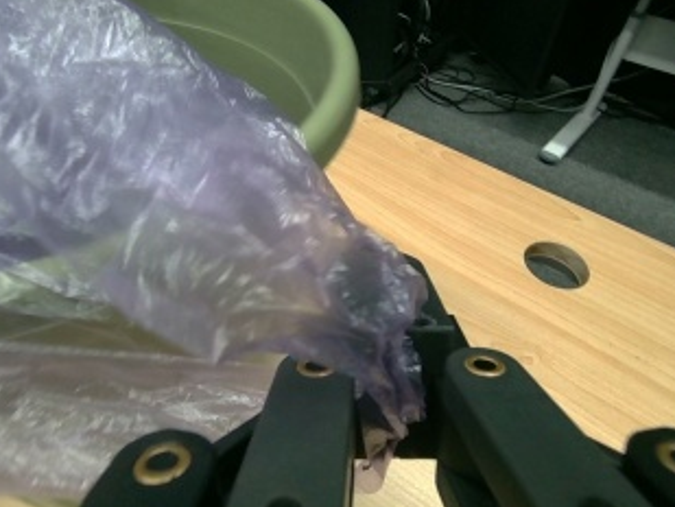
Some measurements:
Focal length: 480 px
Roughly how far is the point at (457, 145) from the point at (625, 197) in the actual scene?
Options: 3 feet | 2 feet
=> 2 feet
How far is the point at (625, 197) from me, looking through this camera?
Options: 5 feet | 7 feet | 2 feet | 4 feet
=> 5 feet
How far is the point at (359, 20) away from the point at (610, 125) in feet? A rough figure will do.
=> 3 feet
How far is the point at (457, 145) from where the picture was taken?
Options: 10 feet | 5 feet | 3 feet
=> 5 feet
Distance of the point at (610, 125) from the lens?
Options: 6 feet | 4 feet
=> 6 feet
